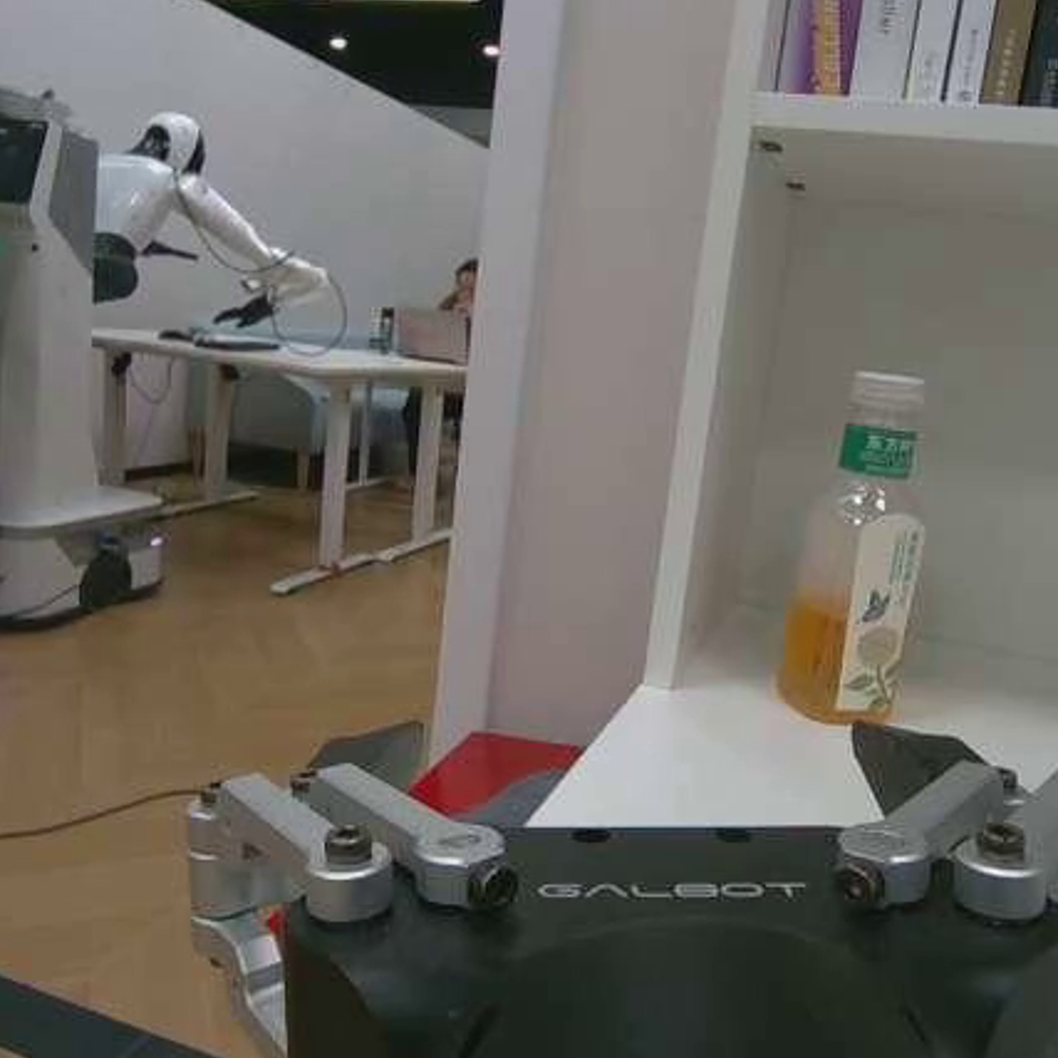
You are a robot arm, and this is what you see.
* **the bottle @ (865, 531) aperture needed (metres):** 0.07
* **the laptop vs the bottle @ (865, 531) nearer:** bottle
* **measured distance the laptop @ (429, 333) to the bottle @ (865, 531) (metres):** 4.07
